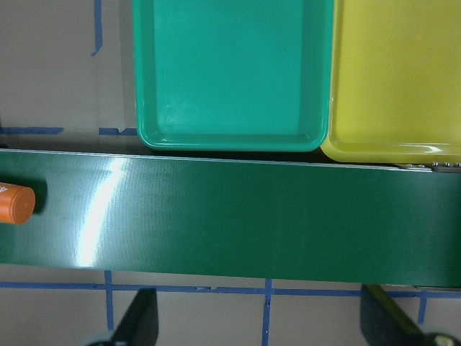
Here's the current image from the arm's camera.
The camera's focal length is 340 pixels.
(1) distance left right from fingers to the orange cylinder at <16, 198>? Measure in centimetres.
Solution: left 26.4
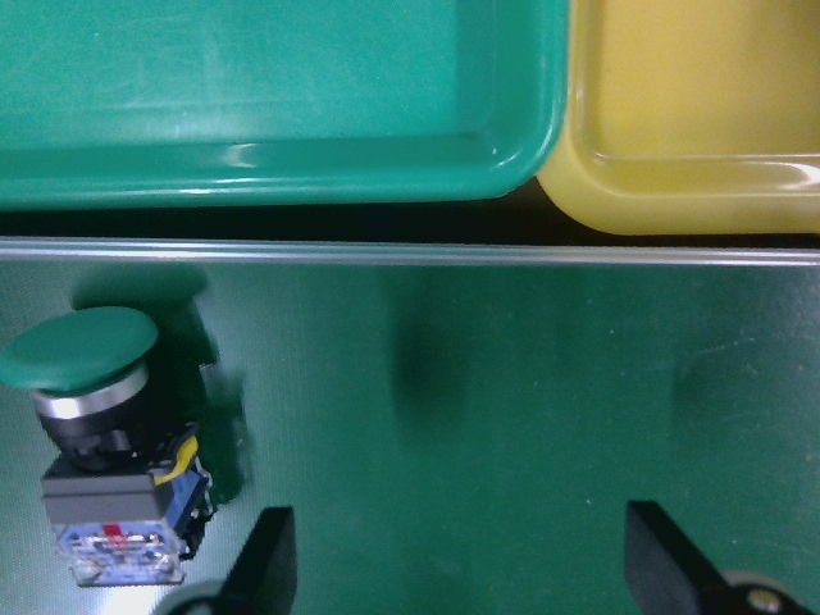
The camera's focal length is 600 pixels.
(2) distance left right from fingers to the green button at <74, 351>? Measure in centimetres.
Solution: left 10.2
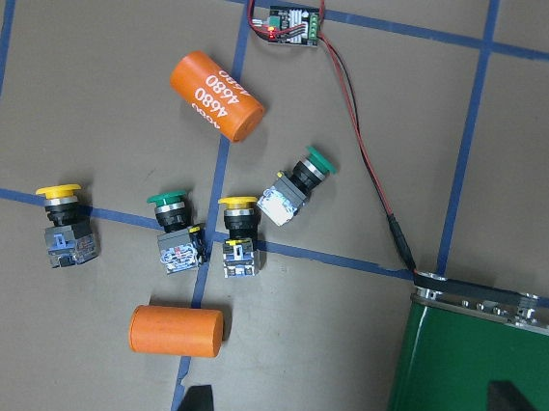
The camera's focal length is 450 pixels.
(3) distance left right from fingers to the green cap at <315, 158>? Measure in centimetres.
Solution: left 1.0
